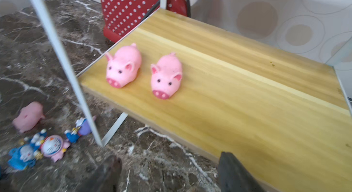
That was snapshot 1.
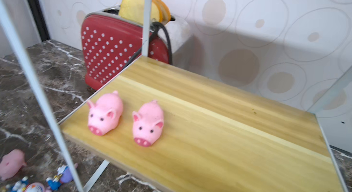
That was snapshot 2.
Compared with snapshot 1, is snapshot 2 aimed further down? no
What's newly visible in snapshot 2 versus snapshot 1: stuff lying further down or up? up
